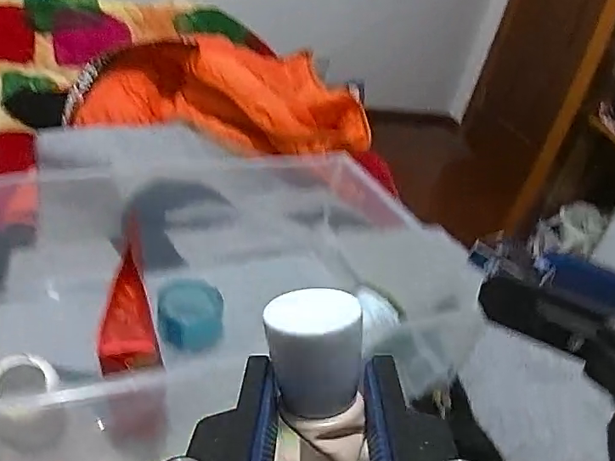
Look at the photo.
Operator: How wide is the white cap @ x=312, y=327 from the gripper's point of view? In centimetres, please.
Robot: 2.0 cm
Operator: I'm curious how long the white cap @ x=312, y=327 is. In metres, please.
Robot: 0.030 m
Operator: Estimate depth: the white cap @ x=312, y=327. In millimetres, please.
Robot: 107 mm
